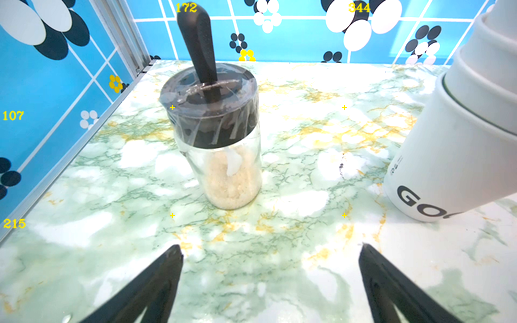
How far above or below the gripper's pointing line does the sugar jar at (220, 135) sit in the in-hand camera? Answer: 4.6 centimetres up
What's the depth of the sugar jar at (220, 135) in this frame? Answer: 11.0 centimetres
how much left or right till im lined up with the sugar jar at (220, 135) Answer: 2.9 centimetres left
